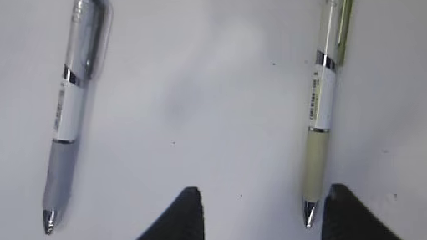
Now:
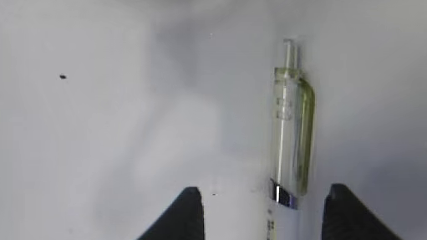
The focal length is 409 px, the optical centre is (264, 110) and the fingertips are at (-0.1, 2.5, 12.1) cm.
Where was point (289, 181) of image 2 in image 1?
[332, 52]
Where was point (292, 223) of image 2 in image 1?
[332, 83]
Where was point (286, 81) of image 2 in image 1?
out of view
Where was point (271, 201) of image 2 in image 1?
[317, 65]
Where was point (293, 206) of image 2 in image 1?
[333, 70]
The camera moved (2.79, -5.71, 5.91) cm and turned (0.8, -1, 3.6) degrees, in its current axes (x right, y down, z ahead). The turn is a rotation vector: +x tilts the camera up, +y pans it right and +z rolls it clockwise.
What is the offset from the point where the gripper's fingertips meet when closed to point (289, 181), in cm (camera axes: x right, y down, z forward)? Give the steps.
In image 1: (332, 52)
Lens distortion: small
Corrected for the turn = (332, 52) rotated by (-0.8, 1, -3.6) degrees = (336, 53)
Shift in y = 53 − 181 = -128 px
Pixels from centre = 53 − 110 = -57 px
Depth = (focal length × move down − pixels from centre × move ahead) / shift = (409 × (-5.71) − (-57) × 5.91) / (-128) = (-2335.39 − (-336.87)) / (-128) = -1998.52 / (-128) = 15.6 cm
Right of the camera = (x − centre x) × depth / focal length = (289 − 264) × 15.6 / 409 = 1.0 cm
Down from the camera = (y − centre y) × depth / focal length = (181 − 110) × 15.6 / 409 = 2.7 cm
From the fingertips = (right, down, depth) − fingertips = (1.0, 2.7, 15.6) − (-0.1, 2.5, 12.1) = (1.1, 0.2, 3.5) cm
Between the fingers? no
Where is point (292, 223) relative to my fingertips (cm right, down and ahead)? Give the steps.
In image 1: (332, 83)
Lens distortion: small
Corrected for the turn = (332, 83) rotated by (-0.8, 1, -3.6) degrees = (338, 84)
Shift in y = 84 − 223 = -139 px
Pixels from centre = 84 − 110 = -26 px
Depth = (focal length × move down − pixels from centre × move ahead) / shift = (409 × (-5.71) − (-26) × 5.91) / (-139) = (-2335.39 − (-153.66)) / (-139) = -2181.73 / (-139) = 15.7 cm
Right of the camera = (x − centre x) × depth / focal length = (292 − 264) × 15.7 / 409 = 1.1 cm
Down from the camera = (y − centre y) × depth / focal length = (223 − 110) × 15.7 / 409 = 4.3 cm
From the fingertips = (right, down, depth) − fingertips = (1.1, 4.3, 15.7) − (-0.1, 2.5, 12.1) = (1.2, 1.8, 3.6) cm
Between the fingers? no
